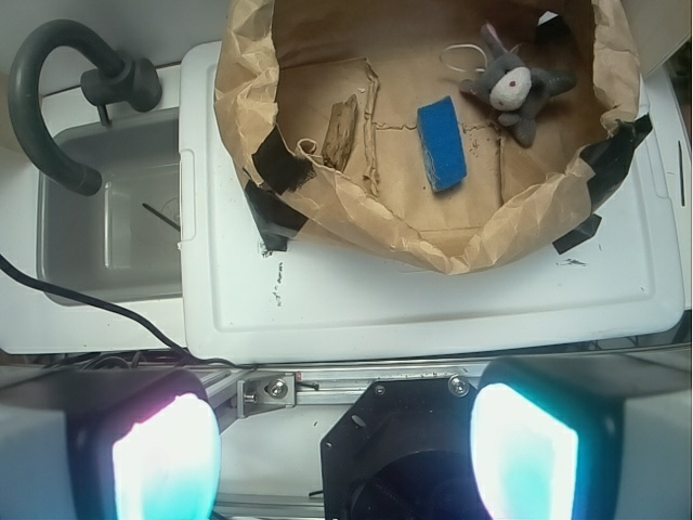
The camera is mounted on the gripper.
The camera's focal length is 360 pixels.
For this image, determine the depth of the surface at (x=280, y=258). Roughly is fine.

Roughly 30 cm

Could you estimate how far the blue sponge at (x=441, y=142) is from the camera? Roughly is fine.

Roughly 27 cm

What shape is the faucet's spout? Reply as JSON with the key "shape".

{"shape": "curved hook"}

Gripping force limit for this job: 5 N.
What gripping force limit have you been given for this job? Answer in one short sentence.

My gripping force limit is 5 N.

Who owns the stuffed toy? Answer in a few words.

Can't tell from the photo.

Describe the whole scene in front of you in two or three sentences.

An open brown paper bag, with black tape on its rim, sits on a white plastic lid and holds a blue sponge, a grey plush animal and some pieces of wood. To the left is a grey sink with a dark faucet. My two gripper fingers glow brightly at the bottom of the view, with a metal rail and a black plate between them.

